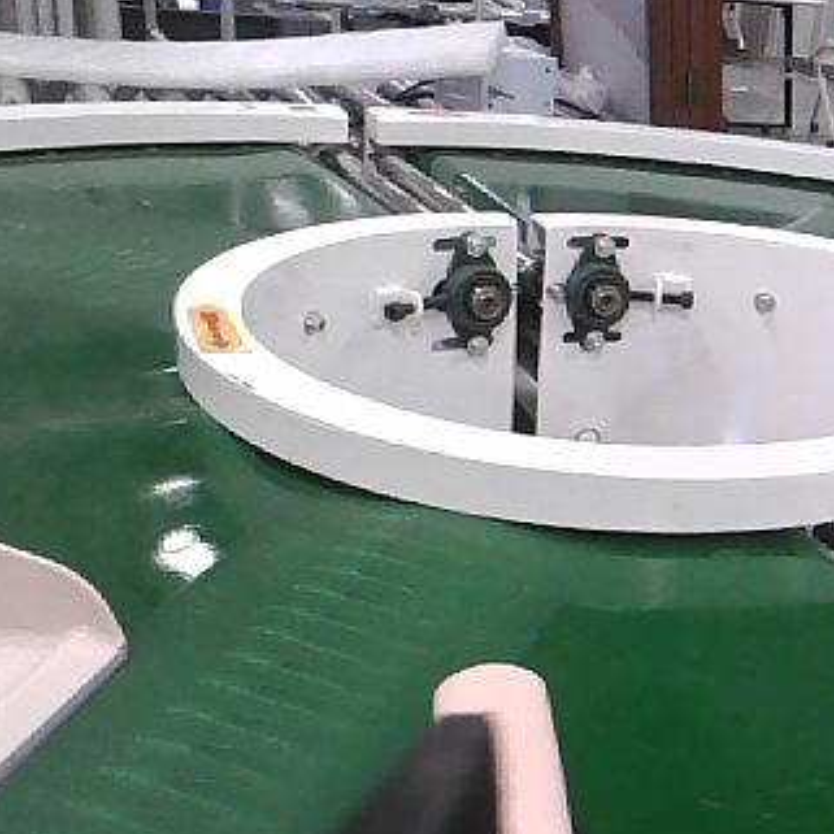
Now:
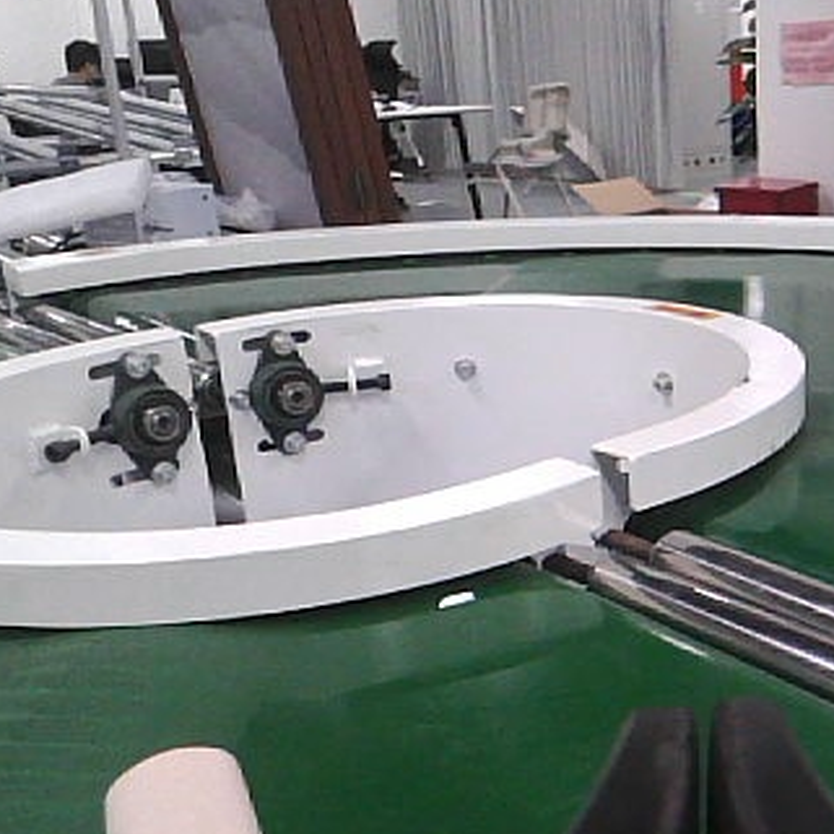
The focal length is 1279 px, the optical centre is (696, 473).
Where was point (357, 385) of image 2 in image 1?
[661, 298]
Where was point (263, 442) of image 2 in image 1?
[567, 334]
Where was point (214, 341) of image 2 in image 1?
[544, 233]
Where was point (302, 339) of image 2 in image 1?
[621, 244]
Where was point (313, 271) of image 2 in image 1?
[634, 166]
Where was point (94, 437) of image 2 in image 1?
[427, 304]
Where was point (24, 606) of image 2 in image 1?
[366, 471]
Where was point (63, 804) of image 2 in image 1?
[384, 667]
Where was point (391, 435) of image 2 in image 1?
[682, 350]
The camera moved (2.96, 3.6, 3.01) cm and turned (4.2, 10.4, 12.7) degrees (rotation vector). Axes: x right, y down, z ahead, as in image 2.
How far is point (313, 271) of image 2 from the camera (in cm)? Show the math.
In image 1: (634, 166)
Lens distortion: small
With the camera's turn undone = (634, 166) rotated by (-4.2, -10.4, -12.7) degrees = (343, 303)
Shift in y = 303 - 271 = 32 px
Pixels from centre = 303 - 473 = -170 px
Depth = (focal length × move down - pixels from centre × move ahead) / shift = (1279 × 3.6 - (-170) × 3.01) / 32 = (4604.4 - (-511.7)) / 32 = 5116.1 / 32 = 159.9 cm
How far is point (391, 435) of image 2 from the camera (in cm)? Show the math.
In image 1: (682, 350)
Lens distortion: small
With the camera's turn undone = (682, 350) rotated by (-4.2, -10.4, -12.7) degrees = (432, 474)
Shift in x = 432 - 391 = 41 px
Pixels from centre = 432 - 696 = -264 px
Depth = (focal length × move right - pixels from centre × move ahead) / shift = (1279 × 2.96 - (-264) × 3.01) / 41 = (3785.84 - (-794.64)) / 41 = 4580.48 / 41 = 111.7 cm
